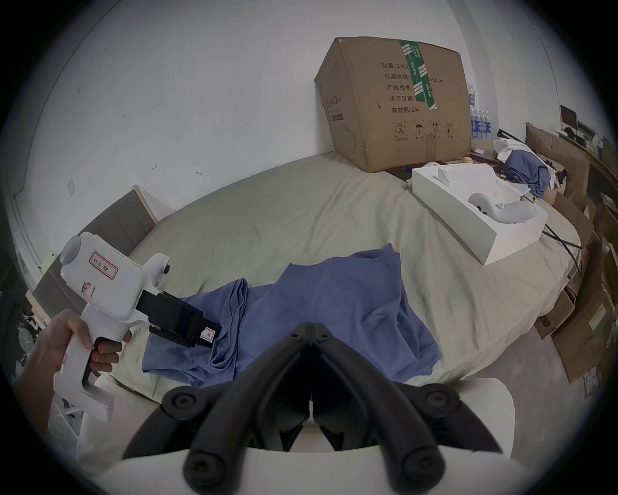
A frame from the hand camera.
**Question:** what is distance of the spot at [237, 264] to the camera
Answer in a sentence.
**Answer:** The distance between the lens and the spot at [237, 264] is 36.5 cm.

**Question:** what depth is the spot at [307, 256] at
Tell me briefly.
**Answer:** The depth of the spot at [307, 256] is 32.5 cm.

**Question:** Nearer to camera: the spot at [237, 301], or the spot at [241, 101]? Answer in a sentence.
**Answer:** Of the spot at [237, 301] and the spot at [241, 101], the one in front from the camera's view is the spot at [237, 301].

**Question:** Does the spot at [275, 279] fall at a range of less than 10 cm from the camera? Return a boolean.
**Answer:** False

**Question:** Give me the direct distance from the spot at [237, 301] to the spot at [237, 150]. Answer in a sentence.
**Answer:** The vector from the spot at [237, 301] to the spot at [237, 150] has a length of 110.5 cm.

